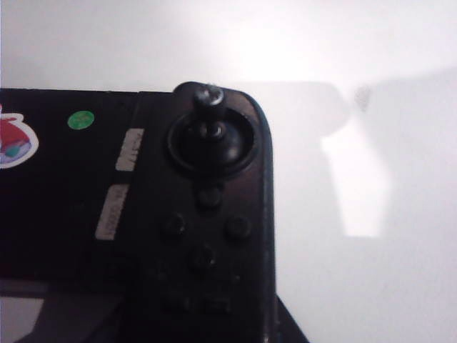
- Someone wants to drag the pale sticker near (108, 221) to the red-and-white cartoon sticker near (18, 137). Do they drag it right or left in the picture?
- Left.
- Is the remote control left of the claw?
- Yes.
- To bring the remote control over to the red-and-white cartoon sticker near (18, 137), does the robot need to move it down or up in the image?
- Up.
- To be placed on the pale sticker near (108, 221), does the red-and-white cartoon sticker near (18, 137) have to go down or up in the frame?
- Down.
